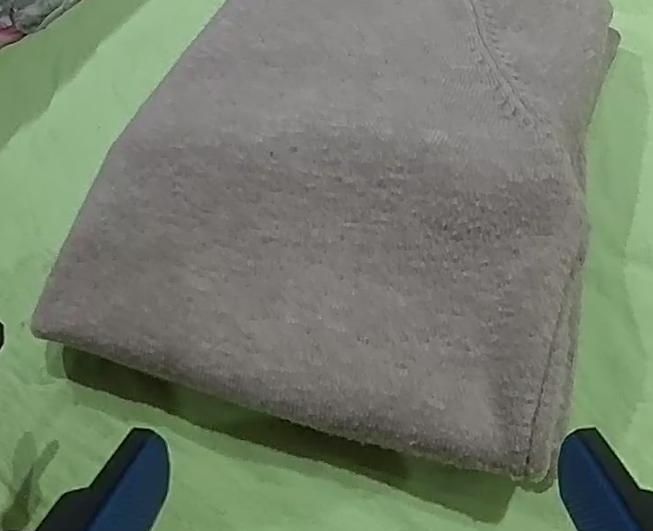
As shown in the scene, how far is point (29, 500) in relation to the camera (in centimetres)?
22.1

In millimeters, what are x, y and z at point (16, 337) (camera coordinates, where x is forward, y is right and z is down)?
(276, -177, 39)

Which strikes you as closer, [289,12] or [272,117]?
[272,117]

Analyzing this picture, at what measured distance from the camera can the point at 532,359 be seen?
15.7 cm

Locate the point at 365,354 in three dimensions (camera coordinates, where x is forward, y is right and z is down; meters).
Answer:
(0.183, 0.013, 0.030)

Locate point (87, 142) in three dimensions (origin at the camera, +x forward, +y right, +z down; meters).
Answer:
(0.358, -0.170, -0.087)

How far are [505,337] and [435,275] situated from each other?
0.03 meters

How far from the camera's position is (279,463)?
204 mm

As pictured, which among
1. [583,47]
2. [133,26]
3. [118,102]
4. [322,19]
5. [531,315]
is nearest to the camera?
[531,315]

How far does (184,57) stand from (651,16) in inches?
11.44

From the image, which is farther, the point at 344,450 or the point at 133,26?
the point at 133,26

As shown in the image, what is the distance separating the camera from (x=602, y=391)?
0.19 m

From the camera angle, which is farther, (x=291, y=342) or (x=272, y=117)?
(x=272, y=117)

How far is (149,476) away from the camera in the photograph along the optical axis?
10.7 cm

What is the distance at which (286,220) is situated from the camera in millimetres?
213

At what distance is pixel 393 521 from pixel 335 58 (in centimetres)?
20.2

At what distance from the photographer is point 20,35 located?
0.52 metres

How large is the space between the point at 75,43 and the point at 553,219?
47.0cm

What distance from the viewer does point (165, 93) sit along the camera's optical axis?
263 mm

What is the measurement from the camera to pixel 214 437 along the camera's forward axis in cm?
21.6

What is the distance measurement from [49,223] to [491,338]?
278 millimetres

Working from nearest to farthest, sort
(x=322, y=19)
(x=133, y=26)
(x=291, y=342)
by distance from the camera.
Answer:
1. (x=291, y=342)
2. (x=322, y=19)
3. (x=133, y=26)
